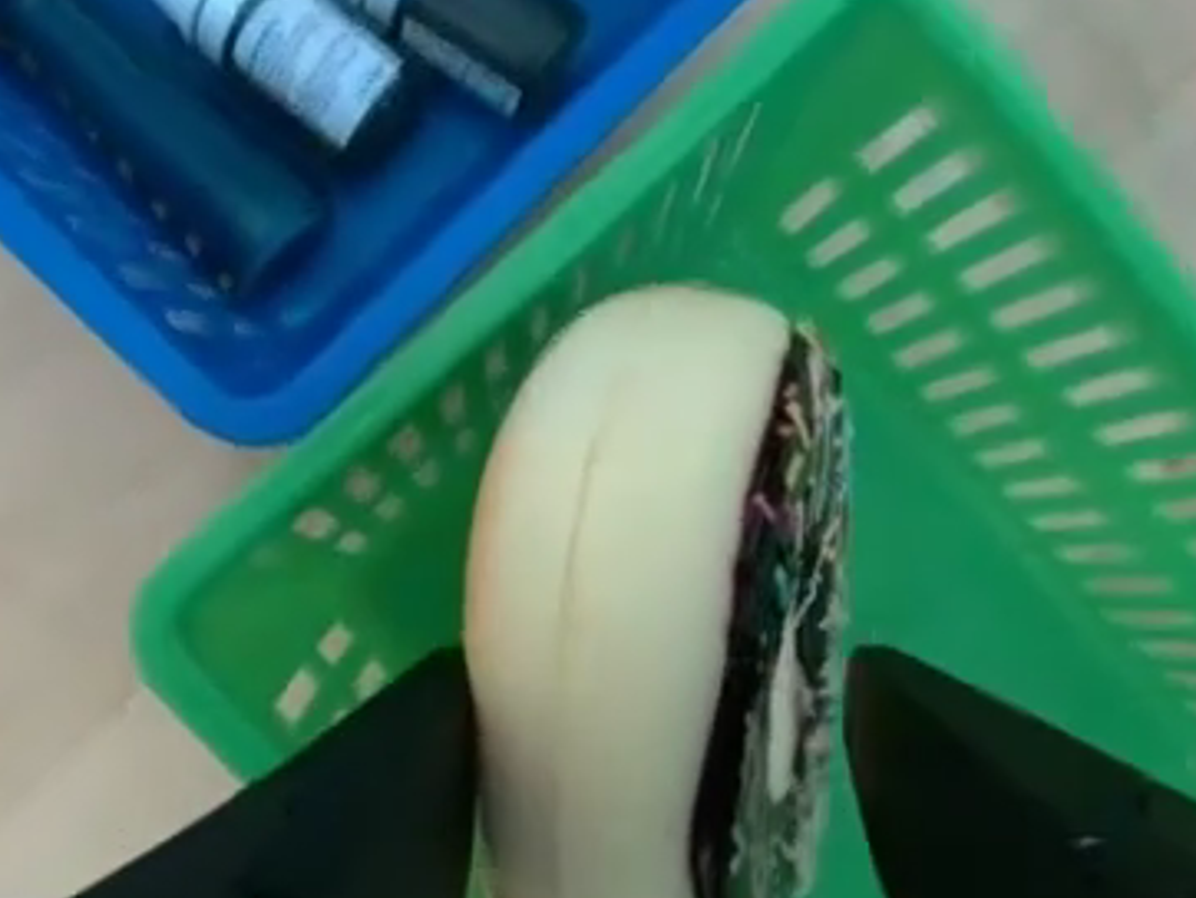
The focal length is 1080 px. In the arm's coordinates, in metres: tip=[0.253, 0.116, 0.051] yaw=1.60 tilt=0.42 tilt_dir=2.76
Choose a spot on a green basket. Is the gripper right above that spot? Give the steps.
Green basket: at (1082, 457)
Going straight down, the gripper lands at: (659, 683)
Error right in the image ≈ 0.068 m
Error up in the image ≈ 0.026 m
Image right, in the arm's axes = (cos(yaw), sin(yaw)) = (cos(1.60), sin(1.60)) = (-0.029, 1.000)
Image up, in the arm's axes = (-sin(yaw), cos(yaw)) = (-1.000, -0.029)
Move = error right * image right + error up * image up = 0.068 * (-0.029, 1.000) + 0.026 * (-1.000, -0.029) = (-0.028, 0.067) m
Goal = tip + move = (0.253, 0.116) + (-0.028, 0.067) = (0.225, 0.183) m
Length of the move = sqrt((-0.028)^2 + 0.067^2) = 0.073 m
Lined up (within 0.02 m)? 0.073 >= 0.02, so no
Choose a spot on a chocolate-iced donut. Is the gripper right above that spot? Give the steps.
Chocolate-iced donut: at (632, 652)
Going straight down, the gripper lands at: (659, 683)
Error right in the image ≈ -0.009 m
Error up in the image ≈ 0.005 m
Image right, in the arm's axes = (cos(yaw), sin(yaw)) = (cos(1.60), sin(1.60)) = (-0.029, 1.000)
Image up, in the arm's axes = (-sin(yaw), cos(yaw)) = (-1.000, -0.029)
Move = error right * image right + error up * image up = -0.009 * (-0.029, 1.000) + 0.005 * (-1.000, -0.029) = (-0.005, -0.009) m
Goal = tip + move = (0.253, 0.116) + (-0.005, -0.009) = (0.248, 0.107) m
Length of the move = sqrt((-0.005)^2 + (-0.009)^2) = 0.010 m
Lined up (within 0.02 m)? 0.010 < 0.02, so yes
